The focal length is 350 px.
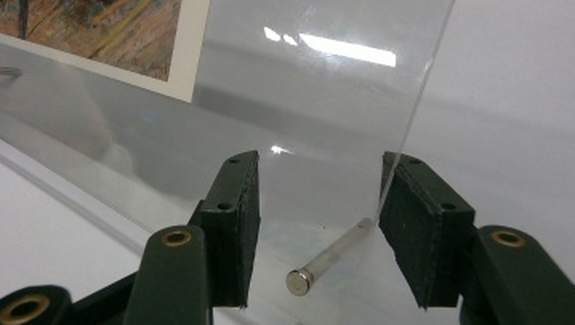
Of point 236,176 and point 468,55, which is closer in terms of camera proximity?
point 236,176

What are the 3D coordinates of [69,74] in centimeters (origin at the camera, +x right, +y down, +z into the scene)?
(-17.2, -7.0, 27.4)

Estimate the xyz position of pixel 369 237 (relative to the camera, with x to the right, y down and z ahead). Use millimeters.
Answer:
(37, 34, 158)

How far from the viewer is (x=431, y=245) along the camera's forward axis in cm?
7.1

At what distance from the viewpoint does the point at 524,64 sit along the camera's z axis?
0.681ft

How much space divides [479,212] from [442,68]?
10.2 centimetres

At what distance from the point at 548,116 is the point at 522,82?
1.10 inches

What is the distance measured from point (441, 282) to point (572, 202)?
0.125m

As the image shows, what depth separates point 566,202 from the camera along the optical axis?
15.4cm

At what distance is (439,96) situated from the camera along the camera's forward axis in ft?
0.663

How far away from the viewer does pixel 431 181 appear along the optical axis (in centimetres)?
8.3

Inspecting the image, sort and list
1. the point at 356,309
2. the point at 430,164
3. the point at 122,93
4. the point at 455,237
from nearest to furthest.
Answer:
the point at 455,237, the point at 356,309, the point at 430,164, the point at 122,93

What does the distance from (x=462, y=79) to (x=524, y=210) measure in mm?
90

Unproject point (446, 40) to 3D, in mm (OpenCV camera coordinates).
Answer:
(107, -82, 231)

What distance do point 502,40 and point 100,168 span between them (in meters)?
0.268

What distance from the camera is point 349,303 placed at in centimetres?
14.2

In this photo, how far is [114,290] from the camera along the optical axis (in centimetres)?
6.1

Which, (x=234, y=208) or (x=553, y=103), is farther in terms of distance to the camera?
(x=553, y=103)

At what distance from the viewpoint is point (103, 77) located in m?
0.264

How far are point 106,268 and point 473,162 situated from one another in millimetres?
186

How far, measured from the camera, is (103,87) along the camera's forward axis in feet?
0.847

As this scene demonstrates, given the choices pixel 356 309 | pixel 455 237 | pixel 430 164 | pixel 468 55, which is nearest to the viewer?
pixel 455 237

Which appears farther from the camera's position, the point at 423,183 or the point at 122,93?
the point at 122,93
